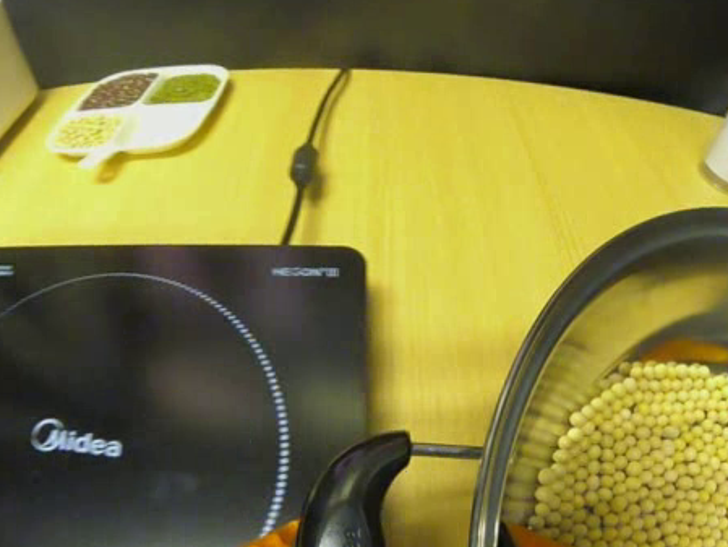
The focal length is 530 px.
induction cooktop visible?
yes
